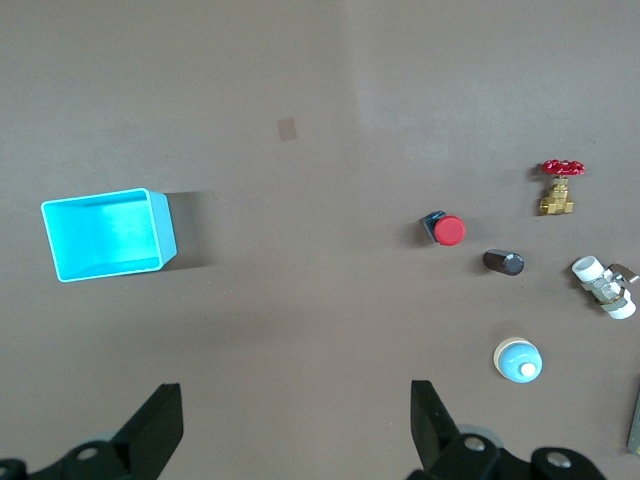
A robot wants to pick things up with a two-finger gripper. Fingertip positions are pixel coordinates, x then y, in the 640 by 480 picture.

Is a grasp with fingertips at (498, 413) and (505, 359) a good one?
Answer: No

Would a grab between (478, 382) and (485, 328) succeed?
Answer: No

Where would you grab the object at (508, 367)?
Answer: [[495, 376], [536, 339]]

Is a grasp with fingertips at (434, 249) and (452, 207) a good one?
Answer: Yes

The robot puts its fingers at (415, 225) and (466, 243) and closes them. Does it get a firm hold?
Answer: Yes

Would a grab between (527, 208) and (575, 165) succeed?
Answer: No

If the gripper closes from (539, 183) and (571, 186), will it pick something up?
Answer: Yes

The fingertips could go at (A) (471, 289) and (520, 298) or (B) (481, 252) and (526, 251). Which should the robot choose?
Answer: B

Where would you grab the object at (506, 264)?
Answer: [[479, 255], [527, 266]]

